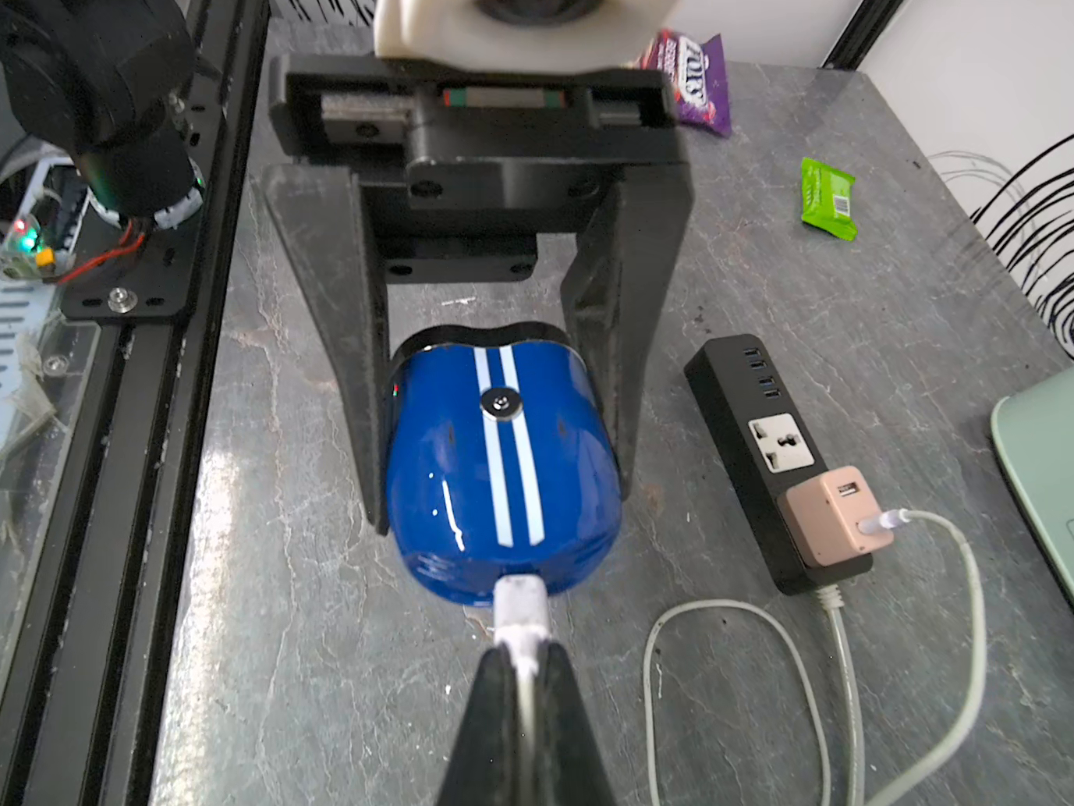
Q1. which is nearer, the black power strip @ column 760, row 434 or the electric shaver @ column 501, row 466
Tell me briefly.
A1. It's the electric shaver.

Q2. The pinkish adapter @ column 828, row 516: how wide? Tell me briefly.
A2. 1.8 inches or so.

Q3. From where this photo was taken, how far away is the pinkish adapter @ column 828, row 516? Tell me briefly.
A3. The camera is 10.9 inches from the pinkish adapter @ column 828, row 516.

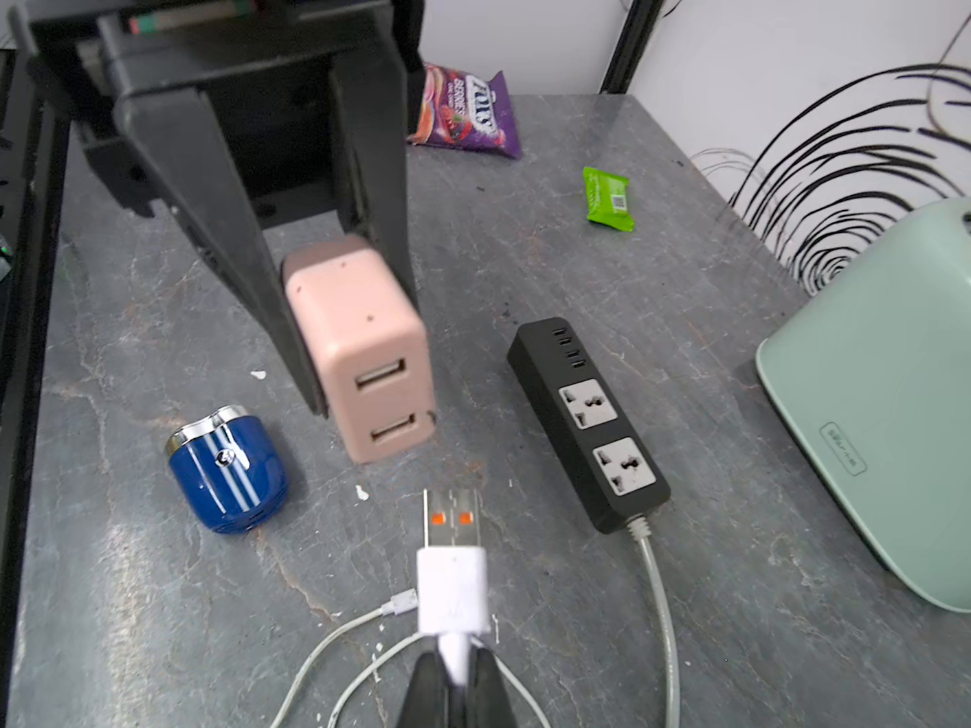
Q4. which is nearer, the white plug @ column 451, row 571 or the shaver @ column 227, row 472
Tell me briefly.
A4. It's the white plug.

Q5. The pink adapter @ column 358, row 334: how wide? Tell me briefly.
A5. 1.0 inches or so.

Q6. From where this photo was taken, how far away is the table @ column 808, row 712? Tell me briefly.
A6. The camera is 11.2 inches from the table @ column 808, row 712.

